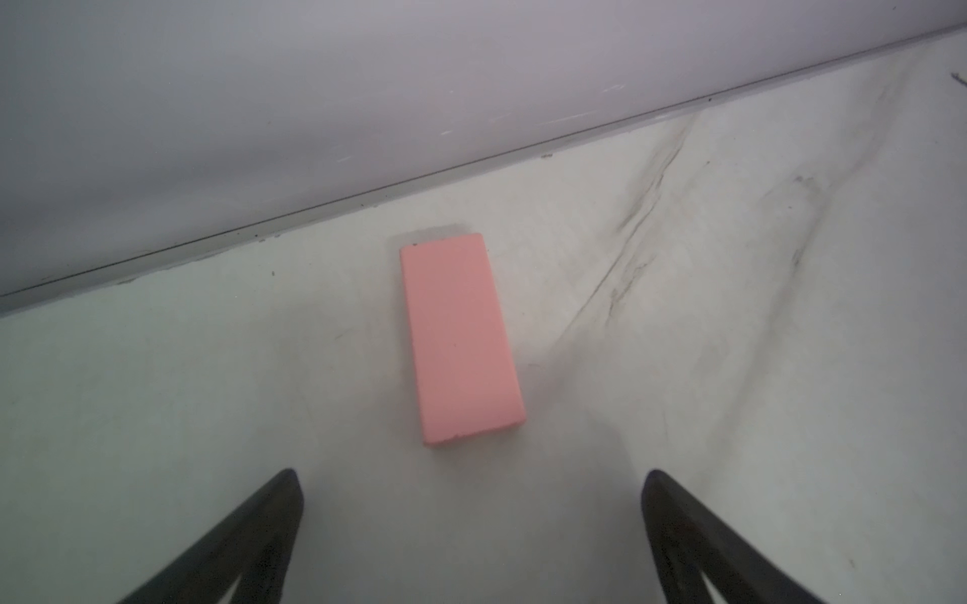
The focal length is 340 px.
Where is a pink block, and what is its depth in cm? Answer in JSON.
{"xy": [468, 388], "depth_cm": 9.7}
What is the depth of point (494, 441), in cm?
10.6
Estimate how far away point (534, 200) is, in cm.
14.2
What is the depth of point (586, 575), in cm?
9.2
